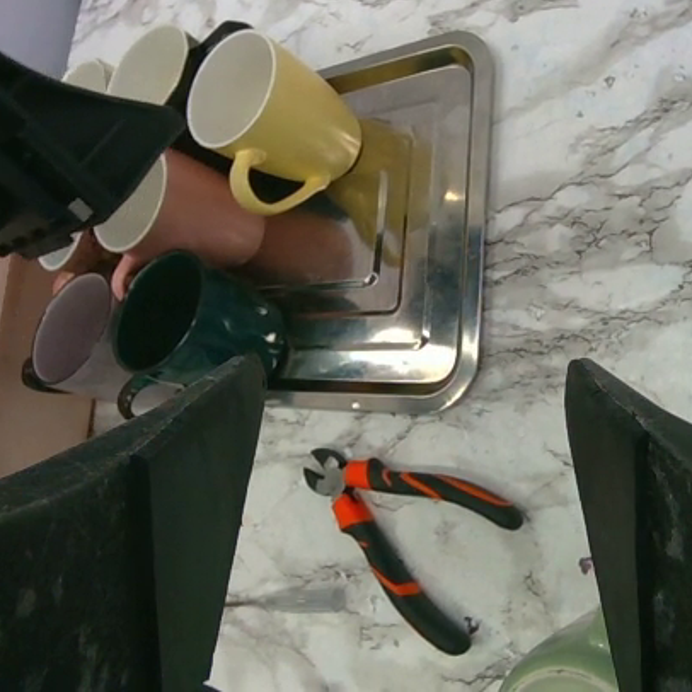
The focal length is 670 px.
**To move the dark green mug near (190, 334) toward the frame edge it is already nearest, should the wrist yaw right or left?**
right

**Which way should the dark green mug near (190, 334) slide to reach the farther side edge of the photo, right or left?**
right

